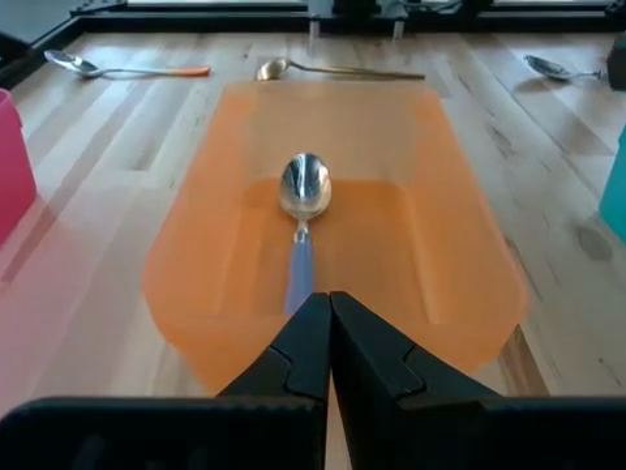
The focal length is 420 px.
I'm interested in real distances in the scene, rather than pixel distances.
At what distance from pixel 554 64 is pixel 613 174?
0.868ft

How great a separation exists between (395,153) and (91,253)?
0.664ft

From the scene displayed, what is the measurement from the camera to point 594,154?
13.18 inches

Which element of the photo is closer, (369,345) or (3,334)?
(369,345)

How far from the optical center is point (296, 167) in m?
0.275

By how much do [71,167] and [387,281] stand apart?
24.9 centimetres

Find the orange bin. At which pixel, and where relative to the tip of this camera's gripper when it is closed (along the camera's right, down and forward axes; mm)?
(446, 170), offset (63, -53, 109)

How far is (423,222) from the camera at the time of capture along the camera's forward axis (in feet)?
0.838

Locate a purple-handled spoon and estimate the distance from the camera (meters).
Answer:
(304, 196), 0.264 meters

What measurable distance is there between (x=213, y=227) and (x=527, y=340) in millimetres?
165

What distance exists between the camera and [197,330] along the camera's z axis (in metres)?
0.132

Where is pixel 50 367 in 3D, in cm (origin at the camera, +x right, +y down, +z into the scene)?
(-12.0, 6.1, 18.6)

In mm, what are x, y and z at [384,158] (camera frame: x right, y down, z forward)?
(48, -52, 293)

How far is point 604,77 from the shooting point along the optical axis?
44.5cm

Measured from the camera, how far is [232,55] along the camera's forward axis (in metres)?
0.494

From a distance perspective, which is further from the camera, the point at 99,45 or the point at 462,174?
the point at 99,45

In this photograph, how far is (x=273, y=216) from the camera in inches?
10.68

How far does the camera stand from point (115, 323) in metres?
0.206

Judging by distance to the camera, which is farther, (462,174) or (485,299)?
(462,174)
